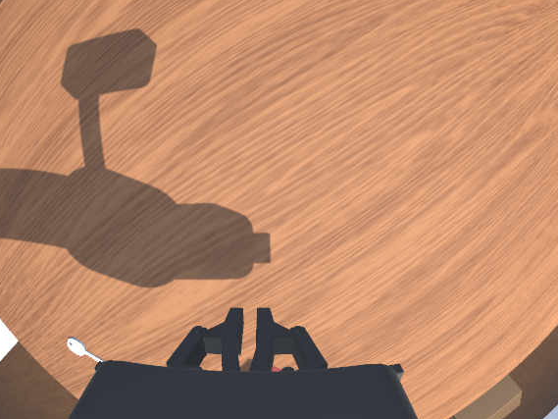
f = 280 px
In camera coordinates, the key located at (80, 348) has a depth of 0.209 meters.
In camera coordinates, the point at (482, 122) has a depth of 0.188 meters.
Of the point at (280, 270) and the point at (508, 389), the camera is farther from the point at (508, 389).
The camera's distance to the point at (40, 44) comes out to 0.142 meters.
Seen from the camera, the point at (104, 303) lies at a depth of 0.201 meters.
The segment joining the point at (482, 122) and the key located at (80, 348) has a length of 0.422 meters.
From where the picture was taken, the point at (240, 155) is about 0.181 meters away.
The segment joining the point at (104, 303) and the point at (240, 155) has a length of 0.170 meters.
